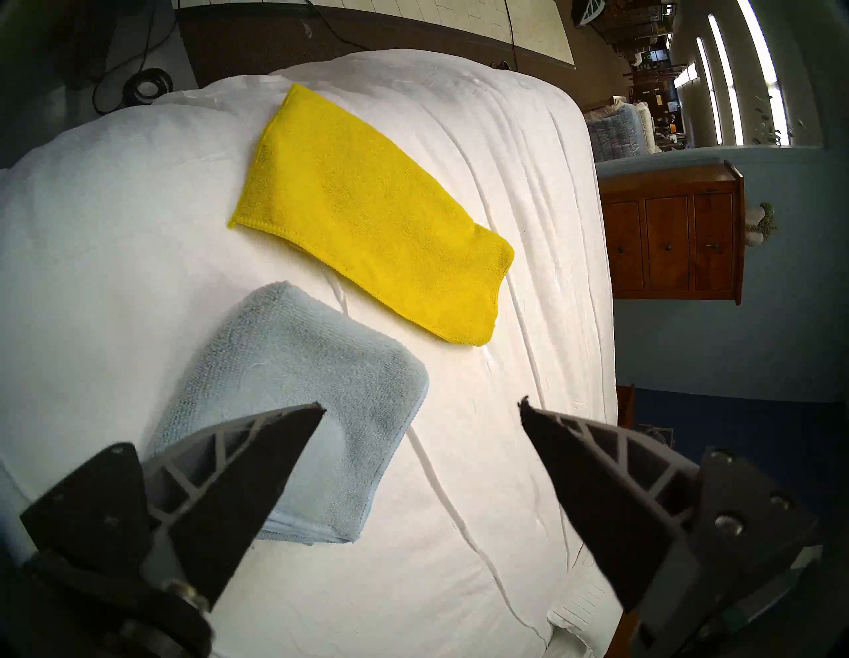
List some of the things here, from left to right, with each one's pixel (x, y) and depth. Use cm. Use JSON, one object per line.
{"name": "black coiled cable", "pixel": [132, 95], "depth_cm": 53.1}
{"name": "blue-gray towel", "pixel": [284, 347], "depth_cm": 16.5}
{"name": "yellow towel", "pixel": [321, 180], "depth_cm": 21.3}
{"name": "blue-gray towel", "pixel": [619, 135], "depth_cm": 273.4}
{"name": "wooden dresser", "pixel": [678, 233], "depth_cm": 137.6}

